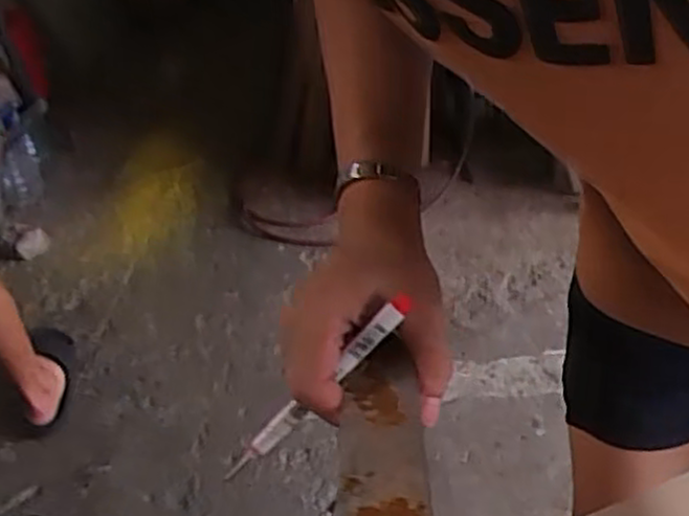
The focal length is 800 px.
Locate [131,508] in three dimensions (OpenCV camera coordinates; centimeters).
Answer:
(-36.4, 43.9, 145.2)

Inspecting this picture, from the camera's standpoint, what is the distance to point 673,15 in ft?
0.797

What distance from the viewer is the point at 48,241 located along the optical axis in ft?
7.590

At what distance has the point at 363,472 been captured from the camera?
0.330 m

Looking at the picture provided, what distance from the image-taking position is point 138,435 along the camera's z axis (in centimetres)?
163.7

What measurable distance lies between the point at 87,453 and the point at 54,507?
0.150 m

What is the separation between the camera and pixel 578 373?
2.026 ft

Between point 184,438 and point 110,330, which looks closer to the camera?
point 184,438

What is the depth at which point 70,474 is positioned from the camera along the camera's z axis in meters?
1.548

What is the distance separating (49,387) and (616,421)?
129.6 centimetres

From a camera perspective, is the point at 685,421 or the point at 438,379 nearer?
the point at 438,379

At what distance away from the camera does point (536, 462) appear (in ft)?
4.504

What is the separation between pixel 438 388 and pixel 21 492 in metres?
1.330

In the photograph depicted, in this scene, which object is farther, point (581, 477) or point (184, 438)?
point (184, 438)

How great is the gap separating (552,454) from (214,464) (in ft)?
2.028

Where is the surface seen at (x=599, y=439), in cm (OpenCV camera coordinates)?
(20.2, 14.3, 60.4)

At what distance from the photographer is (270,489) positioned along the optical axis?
1422mm

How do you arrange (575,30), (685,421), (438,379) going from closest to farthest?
(575,30) → (438,379) → (685,421)

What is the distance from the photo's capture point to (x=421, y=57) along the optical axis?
50.0cm

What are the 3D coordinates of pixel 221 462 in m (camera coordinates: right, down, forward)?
(-0.218, 0.374, 1.495)

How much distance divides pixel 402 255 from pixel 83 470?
1.298 m

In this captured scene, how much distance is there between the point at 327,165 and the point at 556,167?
2.225ft

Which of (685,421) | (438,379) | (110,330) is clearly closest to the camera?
(438,379)
